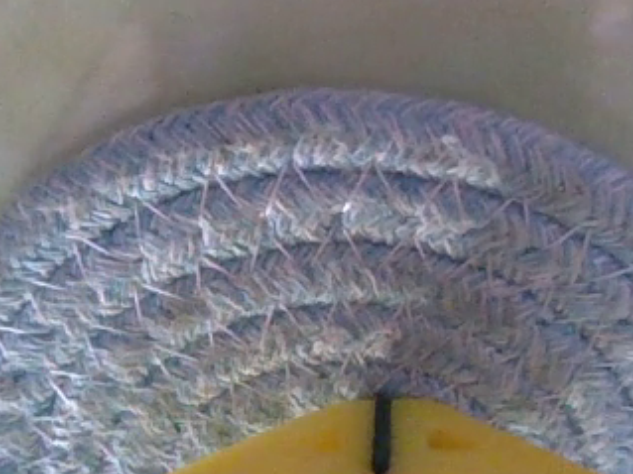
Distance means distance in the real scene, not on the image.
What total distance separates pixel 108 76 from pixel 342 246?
32 mm

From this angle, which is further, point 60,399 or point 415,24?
point 60,399

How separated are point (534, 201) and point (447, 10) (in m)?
0.024

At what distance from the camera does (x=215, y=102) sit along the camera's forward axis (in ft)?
0.272

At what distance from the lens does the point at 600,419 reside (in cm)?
9.8

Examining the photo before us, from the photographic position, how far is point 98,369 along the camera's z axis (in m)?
0.098

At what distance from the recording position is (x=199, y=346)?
0.096 meters

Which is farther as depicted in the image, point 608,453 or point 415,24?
point 608,453

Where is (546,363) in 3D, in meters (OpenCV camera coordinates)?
(0.028, 0.015, 0.095)

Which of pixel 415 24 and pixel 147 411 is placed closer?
pixel 415 24

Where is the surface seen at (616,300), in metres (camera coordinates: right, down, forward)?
(0.035, 0.007, 0.091)

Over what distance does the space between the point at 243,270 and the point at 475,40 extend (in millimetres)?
37

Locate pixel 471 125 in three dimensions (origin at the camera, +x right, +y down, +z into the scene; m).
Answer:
(0.017, -0.012, 0.082)

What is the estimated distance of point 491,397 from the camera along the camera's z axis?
98 mm

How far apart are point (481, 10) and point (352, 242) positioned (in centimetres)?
3.0

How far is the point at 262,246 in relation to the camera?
0.296 ft

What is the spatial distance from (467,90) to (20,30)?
0.154 ft

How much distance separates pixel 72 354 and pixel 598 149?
0.066 meters

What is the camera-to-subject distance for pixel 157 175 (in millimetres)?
87

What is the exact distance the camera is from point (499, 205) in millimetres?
86

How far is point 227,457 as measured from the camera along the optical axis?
0.079 meters
